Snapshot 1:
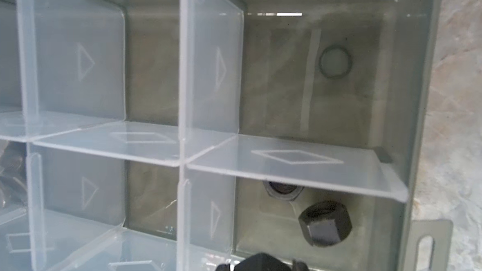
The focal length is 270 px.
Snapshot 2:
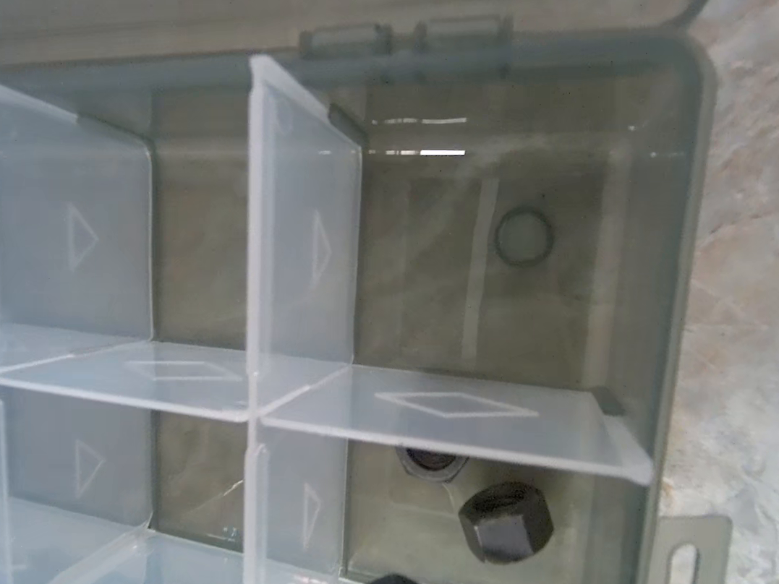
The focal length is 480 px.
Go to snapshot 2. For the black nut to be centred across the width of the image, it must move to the left.
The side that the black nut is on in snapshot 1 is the right.
